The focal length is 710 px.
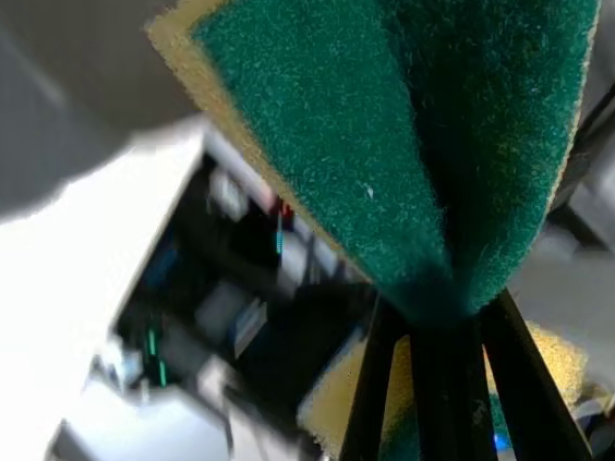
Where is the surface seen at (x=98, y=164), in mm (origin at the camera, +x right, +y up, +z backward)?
(-77, 24, -277)

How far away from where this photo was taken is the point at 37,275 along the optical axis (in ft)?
0.898

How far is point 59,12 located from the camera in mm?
263

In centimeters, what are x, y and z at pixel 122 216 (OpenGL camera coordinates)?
(-7.1, 0.5, -28.5)

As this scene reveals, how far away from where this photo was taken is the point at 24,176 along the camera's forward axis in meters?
0.265

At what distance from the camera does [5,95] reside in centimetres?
25.9

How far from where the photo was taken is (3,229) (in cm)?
26.4

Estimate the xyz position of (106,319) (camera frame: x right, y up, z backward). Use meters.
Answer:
(-0.080, -0.036, -0.290)

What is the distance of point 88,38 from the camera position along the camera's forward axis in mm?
269

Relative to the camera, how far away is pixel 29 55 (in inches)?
10.25

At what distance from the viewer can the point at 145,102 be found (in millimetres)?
282

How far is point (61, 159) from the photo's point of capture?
270 millimetres
